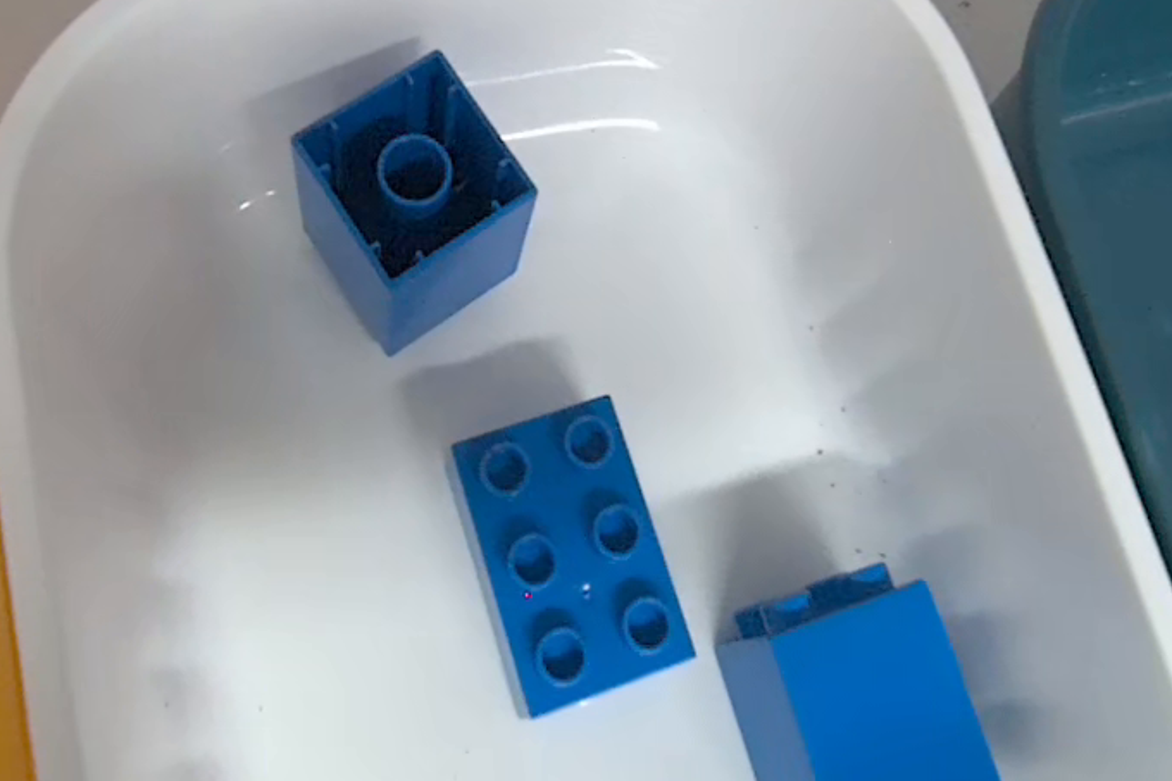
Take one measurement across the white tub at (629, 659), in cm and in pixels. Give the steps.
True size ≈ 16.4 cm
Endpoints: (34, 744), (1164, 583)
Apparent size = √((1164 - 34)² + (744 - 583)²) = 1141 px
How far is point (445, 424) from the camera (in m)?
0.233
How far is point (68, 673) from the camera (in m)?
0.155
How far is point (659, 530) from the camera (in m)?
0.233
